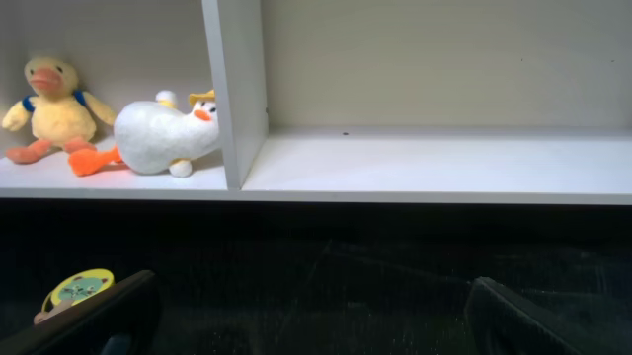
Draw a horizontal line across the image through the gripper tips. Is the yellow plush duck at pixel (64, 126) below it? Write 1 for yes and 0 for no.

0.

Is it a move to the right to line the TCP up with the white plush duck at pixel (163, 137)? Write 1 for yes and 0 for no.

0

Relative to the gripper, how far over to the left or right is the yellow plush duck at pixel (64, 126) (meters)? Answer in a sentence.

For the fingers to line up with the yellow plush duck at pixel (64, 126), the hand should shift 0.312 m left.

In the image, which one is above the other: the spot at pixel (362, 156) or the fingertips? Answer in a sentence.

The spot at pixel (362, 156) appears above the fingertips in the image.

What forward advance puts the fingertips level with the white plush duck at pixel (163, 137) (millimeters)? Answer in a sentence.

The axial distance from the jaws to the white plush duck at pixel (163, 137) is 234 mm.

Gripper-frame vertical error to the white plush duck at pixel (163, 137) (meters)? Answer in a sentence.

For the arm to point straight at the white plush duck at pixel (163, 137), its up/down shift in gripper coordinates is 0.043 m down.

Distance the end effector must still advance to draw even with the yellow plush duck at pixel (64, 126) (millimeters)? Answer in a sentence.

Looking down the gripper's axis, the fingertips are behind the yellow plush duck at pixel (64, 126) by 298 mm.

